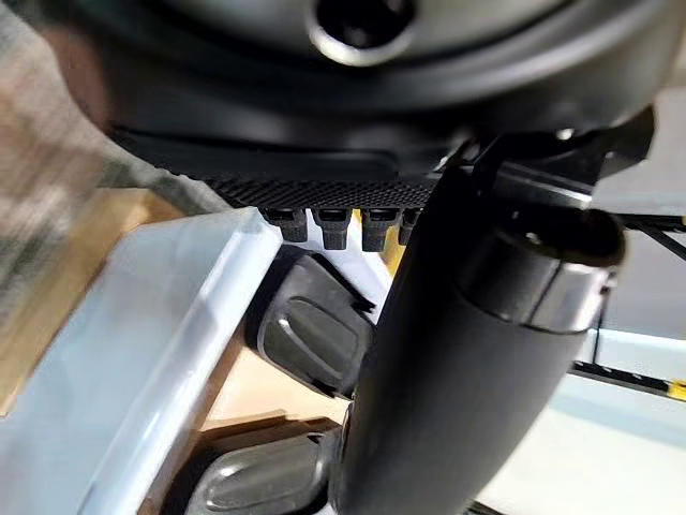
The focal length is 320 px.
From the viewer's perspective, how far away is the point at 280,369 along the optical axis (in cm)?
38.2

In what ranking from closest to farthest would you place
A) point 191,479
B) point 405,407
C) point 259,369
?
point 405,407, point 191,479, point 259,369

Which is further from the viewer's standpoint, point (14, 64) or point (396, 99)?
point (14, 64)

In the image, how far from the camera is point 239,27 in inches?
1.54

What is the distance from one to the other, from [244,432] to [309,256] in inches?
8.22

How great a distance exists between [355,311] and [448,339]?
41.5 centimetres

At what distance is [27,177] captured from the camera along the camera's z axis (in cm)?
48.6

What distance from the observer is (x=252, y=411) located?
37.4cm

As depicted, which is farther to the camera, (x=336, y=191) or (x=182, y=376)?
(x=182, y=376)

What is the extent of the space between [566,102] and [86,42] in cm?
6.5

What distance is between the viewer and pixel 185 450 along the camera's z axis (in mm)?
320

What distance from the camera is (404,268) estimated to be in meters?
0.065

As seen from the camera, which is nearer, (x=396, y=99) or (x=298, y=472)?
(x=396, y=99)

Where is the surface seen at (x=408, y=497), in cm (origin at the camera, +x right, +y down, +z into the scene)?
(1.2, 5.2, 7.6)

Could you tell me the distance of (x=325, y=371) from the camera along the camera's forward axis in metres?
0.442

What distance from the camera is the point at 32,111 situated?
0.478m

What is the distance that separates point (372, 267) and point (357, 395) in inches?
12.07

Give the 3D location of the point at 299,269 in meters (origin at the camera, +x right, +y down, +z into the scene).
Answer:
(-0.067, -0.003, 0.367)

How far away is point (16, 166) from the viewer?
47.3 centimetres

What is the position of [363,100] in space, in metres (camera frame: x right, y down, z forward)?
(0.001, -0.024, 0.046)

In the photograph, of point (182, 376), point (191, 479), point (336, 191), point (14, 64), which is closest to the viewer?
point (336, 191)

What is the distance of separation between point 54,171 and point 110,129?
64.5 cm

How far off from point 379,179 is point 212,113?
0.031 metres
